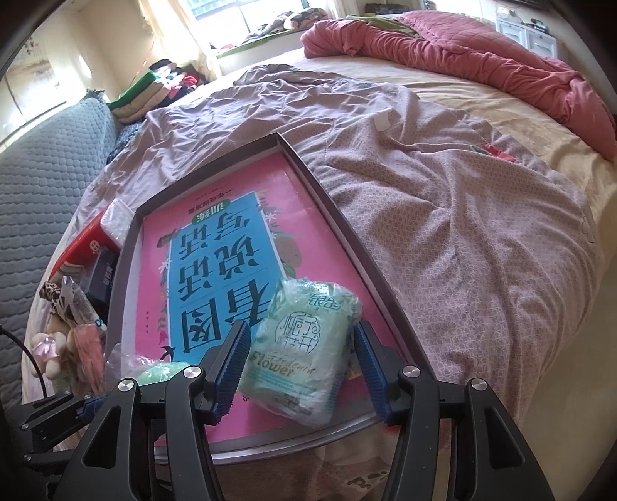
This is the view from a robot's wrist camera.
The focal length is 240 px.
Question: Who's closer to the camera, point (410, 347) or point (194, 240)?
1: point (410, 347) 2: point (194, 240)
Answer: 1

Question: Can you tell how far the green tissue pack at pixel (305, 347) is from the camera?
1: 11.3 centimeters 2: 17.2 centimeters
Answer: 1

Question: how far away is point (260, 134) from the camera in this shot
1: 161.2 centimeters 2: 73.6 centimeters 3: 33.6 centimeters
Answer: 3

